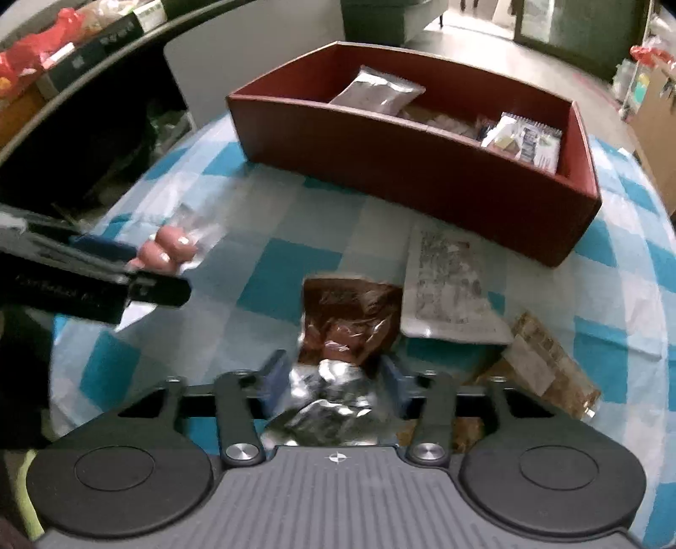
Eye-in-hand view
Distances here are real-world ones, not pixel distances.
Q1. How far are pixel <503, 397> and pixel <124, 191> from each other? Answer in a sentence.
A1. From pixel <503, 397> to pixel <124, 191> it is 58.3 centimeters.

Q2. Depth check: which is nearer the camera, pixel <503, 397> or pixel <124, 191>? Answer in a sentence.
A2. Comparing pixel <503, 397> and pixel <124, 191>, the smaller distance from the camera belongs to pixel <503, 397>.

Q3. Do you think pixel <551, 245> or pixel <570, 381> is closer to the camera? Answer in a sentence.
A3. The nearer to the camera, of pixel <551, 245> and pixel <570, 381>, is pixel <570, 381>.

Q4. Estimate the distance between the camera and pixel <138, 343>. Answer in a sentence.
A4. Pixel <138, 343> sits 18.8 centimeters from the camera.

